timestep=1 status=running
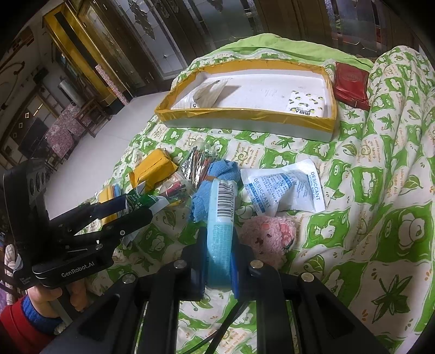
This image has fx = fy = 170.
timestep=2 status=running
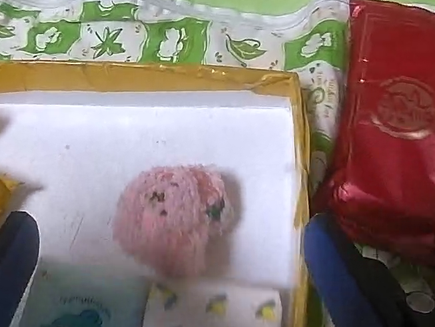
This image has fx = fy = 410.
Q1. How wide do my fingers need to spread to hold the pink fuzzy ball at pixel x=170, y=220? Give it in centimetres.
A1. I'd put it at 4.8 cm.

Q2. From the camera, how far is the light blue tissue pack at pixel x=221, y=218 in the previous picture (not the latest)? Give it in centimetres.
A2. Roughly 9.8 cm.

